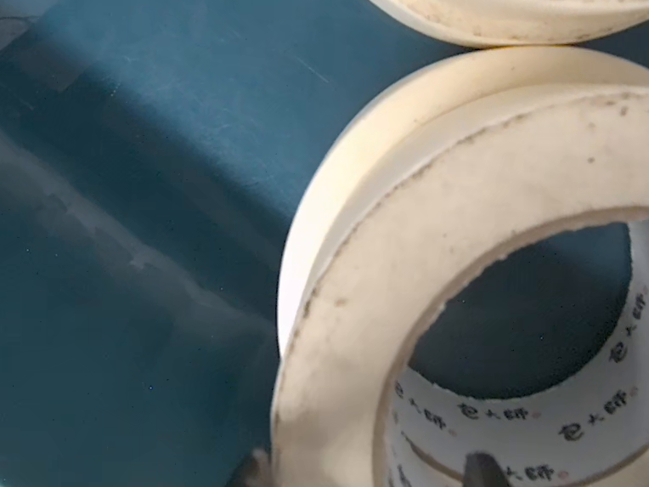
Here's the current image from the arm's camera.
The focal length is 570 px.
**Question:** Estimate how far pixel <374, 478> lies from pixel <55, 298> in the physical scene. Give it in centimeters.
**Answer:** 9.2

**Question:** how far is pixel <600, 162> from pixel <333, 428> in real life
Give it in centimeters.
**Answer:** 5.7

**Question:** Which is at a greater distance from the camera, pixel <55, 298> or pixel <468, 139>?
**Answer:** pixel <55, 298>

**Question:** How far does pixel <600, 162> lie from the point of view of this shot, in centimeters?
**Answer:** 8.4

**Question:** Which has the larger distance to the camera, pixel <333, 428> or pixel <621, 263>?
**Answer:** pixel <621, 263>

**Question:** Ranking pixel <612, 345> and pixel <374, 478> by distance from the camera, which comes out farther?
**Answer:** pixel <612, 345>

